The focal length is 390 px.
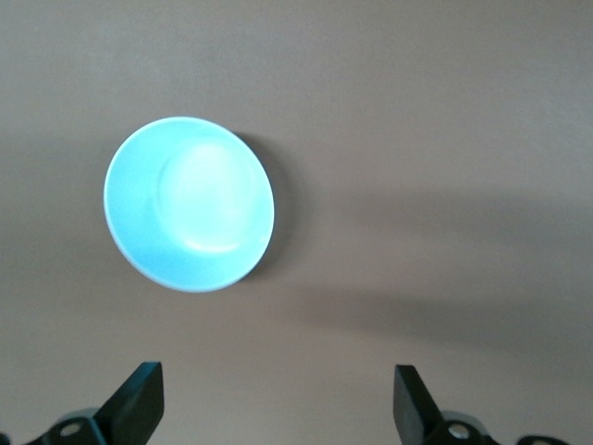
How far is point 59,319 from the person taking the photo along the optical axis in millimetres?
350

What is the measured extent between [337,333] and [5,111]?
0.316 metres

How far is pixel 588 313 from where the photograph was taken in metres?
0.291

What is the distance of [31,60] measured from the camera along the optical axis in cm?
30.1

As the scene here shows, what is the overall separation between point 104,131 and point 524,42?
309 mm

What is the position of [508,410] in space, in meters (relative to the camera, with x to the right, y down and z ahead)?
(0.176, 0.157, 0.316)

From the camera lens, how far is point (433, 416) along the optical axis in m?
0.112

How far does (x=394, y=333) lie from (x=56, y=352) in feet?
0.990

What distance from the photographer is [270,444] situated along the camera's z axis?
13.86 inches

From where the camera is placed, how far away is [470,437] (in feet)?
0.323

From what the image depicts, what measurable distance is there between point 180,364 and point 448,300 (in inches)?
9.21

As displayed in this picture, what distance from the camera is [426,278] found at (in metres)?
0.301

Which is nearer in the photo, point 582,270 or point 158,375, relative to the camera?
point 158,375

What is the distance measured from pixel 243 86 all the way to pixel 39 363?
0.311 meters

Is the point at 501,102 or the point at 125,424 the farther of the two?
the point at 501,102

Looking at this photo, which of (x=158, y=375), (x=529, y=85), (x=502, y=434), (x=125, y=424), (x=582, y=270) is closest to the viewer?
(x=125, y=424)

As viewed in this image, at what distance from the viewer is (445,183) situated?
28.4 cm

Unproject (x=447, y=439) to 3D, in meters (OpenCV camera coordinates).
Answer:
(0.039, 0.056, 0.099)

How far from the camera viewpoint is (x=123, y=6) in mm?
284

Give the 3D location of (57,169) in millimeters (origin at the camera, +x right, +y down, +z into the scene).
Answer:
(-191, -43, 318)

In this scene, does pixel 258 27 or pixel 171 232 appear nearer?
pixel 258 27

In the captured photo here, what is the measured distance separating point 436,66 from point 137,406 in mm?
263

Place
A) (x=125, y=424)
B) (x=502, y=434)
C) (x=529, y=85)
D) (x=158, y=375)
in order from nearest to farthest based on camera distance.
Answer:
(x=125, y=424)
(x=158, y=375)
(x=529, y=85)
(x=502, y=434)
